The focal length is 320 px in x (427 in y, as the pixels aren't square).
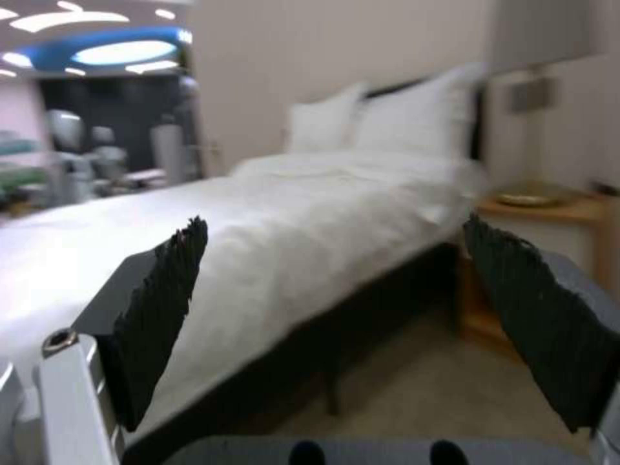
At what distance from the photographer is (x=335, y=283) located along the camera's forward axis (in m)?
0.870

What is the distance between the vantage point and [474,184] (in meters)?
1.280

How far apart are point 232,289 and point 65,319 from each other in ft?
0.987

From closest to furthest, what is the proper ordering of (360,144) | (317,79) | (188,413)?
(188,413) → (360,144) → (317,79)

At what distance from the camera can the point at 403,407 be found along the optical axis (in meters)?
1.038

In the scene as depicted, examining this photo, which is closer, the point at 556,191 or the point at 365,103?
the point at 556,191

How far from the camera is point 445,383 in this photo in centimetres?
109.8

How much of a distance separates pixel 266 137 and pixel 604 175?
2.238m

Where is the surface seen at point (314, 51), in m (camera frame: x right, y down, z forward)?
(0.020, -0.944, 2.159)

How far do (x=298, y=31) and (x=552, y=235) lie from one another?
73.56 inches

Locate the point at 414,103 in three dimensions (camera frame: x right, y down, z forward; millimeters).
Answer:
(501, -476, 1522)

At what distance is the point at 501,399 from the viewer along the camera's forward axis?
1009 millimetres

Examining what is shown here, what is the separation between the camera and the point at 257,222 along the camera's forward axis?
0.788 metres

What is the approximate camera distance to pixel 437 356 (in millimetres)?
1223

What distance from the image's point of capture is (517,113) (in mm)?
1352

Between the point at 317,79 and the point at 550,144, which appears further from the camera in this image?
the point at 317,79

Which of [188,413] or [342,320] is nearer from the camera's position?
[188,413]

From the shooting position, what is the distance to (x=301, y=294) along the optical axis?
2.663 ft

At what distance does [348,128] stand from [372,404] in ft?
3.925

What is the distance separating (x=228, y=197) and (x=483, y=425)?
3.322 feet

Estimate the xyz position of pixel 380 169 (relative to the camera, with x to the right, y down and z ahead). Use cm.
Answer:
(25.9, -18.0, 118.0)

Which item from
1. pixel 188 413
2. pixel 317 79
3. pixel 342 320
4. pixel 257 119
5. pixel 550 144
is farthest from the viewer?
pixel 257 119

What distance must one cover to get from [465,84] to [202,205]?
120.6 cm
